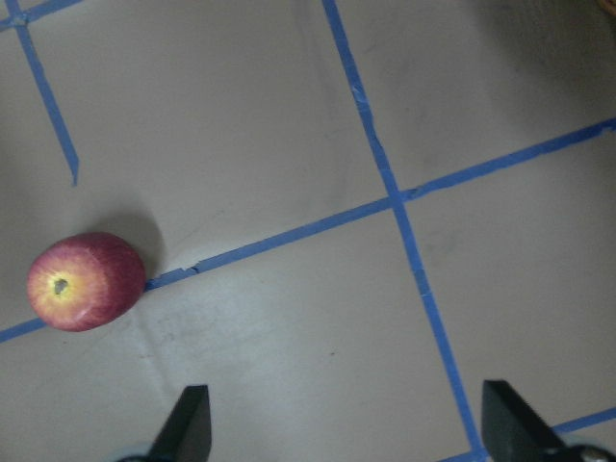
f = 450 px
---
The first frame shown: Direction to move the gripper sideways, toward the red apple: left.
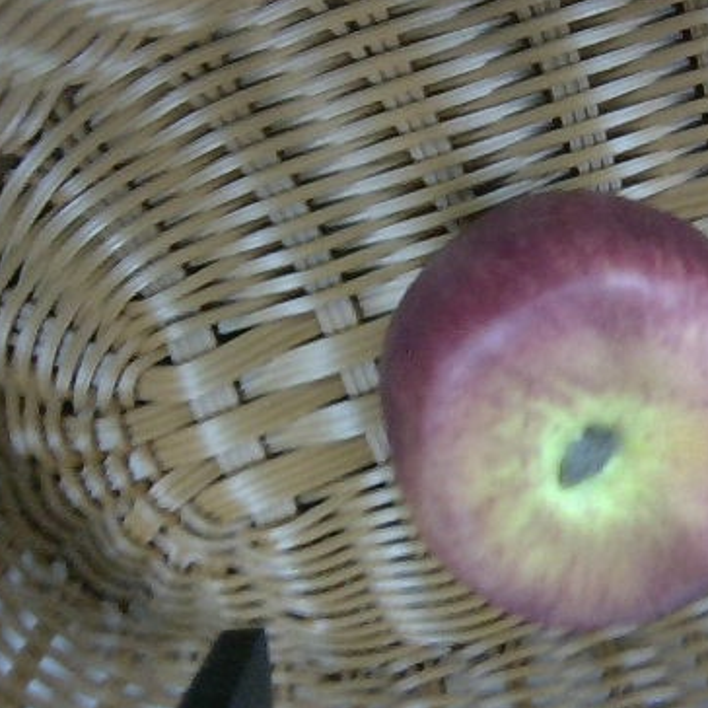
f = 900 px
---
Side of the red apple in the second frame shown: right.
